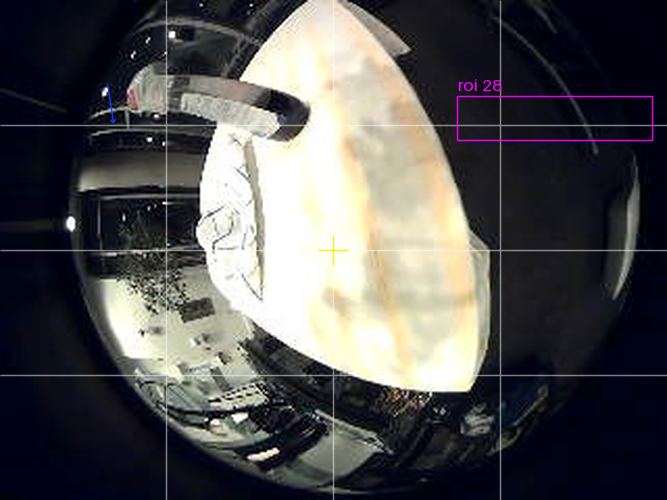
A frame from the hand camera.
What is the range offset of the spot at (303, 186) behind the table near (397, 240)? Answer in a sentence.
Depth difference is 64 mm.

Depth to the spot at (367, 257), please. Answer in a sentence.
Its depth is about 144 mm.

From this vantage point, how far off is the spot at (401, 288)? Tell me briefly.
126 mm, roughly.

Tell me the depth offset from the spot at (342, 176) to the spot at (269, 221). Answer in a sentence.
The gap is 83 mm.

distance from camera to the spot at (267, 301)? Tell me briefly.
Close to 270 mm.

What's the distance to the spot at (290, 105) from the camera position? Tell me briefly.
160 mm from the camera.

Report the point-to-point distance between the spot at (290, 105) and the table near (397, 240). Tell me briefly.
Somewhere around 189 mm.

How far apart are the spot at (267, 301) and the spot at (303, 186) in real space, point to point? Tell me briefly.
Close to 266 mm.

